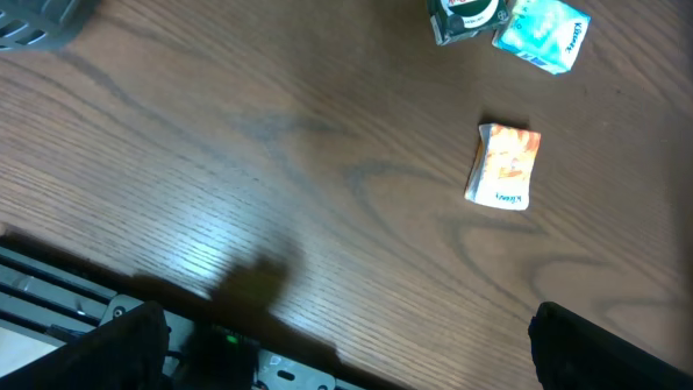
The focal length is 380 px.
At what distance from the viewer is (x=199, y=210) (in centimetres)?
32.7

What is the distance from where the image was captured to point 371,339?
1.195 feet

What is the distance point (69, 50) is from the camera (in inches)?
11.82

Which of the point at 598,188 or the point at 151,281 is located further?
the point at 598,188

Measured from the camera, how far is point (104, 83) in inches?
12.08

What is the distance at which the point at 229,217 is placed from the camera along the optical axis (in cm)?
33.2

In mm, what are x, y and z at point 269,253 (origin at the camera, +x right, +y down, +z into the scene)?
(-70, 52, 341)

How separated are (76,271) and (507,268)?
38.9cm

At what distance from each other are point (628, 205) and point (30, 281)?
558mm

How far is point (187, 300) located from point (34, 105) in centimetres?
20.2

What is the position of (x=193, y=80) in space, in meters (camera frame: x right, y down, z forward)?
(-0.130, -0.097, 0.318)

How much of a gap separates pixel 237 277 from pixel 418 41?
0.271m

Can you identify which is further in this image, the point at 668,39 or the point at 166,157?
the point at 668,39

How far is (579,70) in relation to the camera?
1.245 feet

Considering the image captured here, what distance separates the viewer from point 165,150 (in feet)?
1.047

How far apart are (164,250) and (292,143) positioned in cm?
14.4

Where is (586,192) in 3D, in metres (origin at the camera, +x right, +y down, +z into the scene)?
(0.250, -0.003, 0.392)

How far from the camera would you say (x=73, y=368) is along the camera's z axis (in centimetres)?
6.5

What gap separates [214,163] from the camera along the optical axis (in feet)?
1.071

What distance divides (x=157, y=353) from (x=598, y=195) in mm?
435
